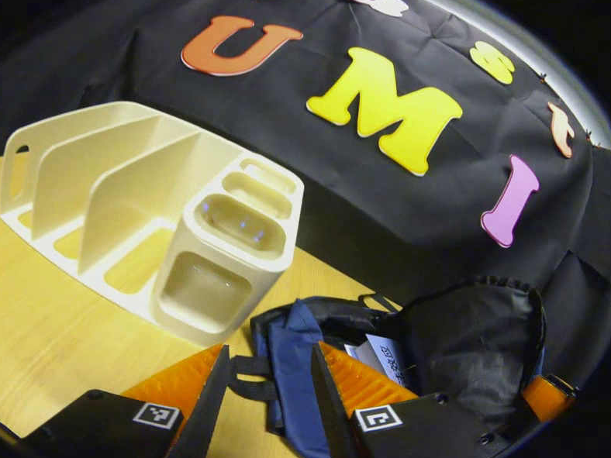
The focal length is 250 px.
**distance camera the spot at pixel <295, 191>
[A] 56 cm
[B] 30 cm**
[B] 30 cm

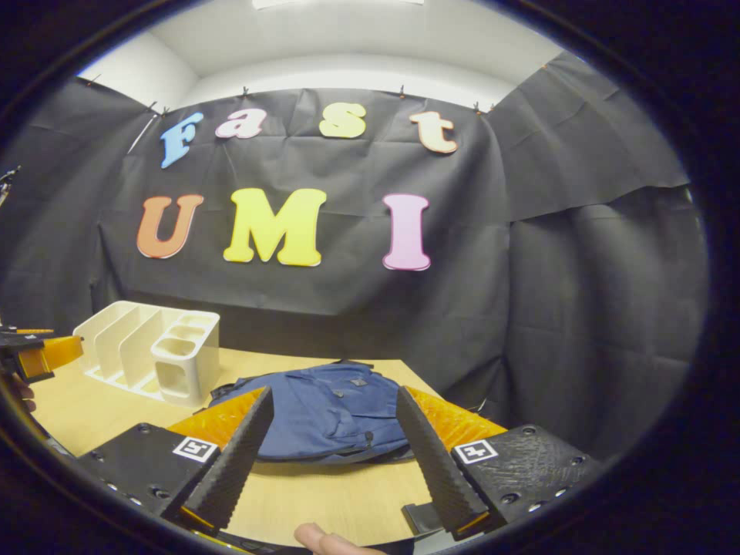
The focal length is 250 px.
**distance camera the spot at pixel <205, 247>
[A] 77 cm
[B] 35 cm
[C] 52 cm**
[A] 77 cm

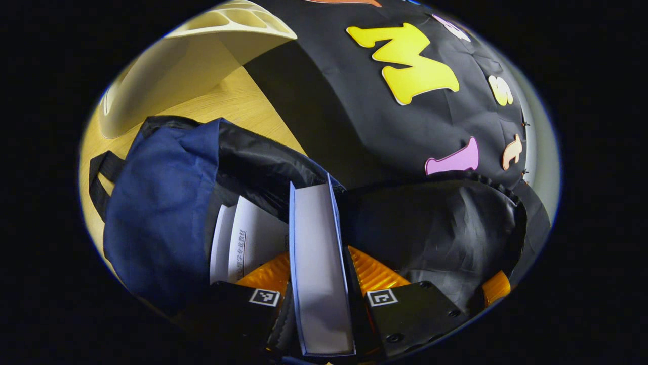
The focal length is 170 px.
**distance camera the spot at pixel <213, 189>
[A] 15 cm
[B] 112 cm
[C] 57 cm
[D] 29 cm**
[A] 15 cm

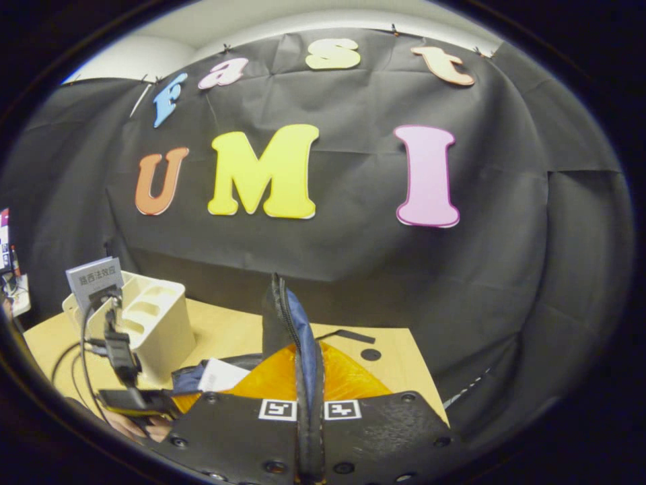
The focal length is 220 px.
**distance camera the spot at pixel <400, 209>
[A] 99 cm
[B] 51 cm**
[B] 51 cm

